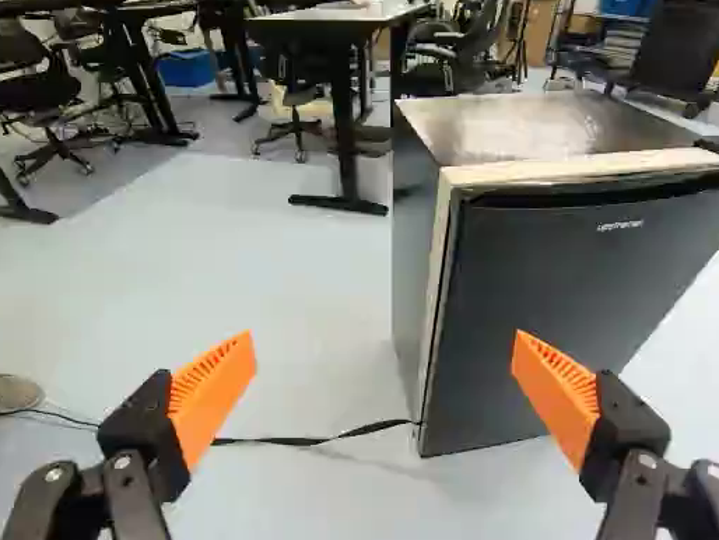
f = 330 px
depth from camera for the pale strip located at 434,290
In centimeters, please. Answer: 55cm, roughly.
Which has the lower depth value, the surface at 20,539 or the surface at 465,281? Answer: Looks like the surface at 20,539.
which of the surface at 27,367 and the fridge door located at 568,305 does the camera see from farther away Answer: The surface at 27,367, I'd say.
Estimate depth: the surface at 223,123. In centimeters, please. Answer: Roughly 311cm from the viewpoint.
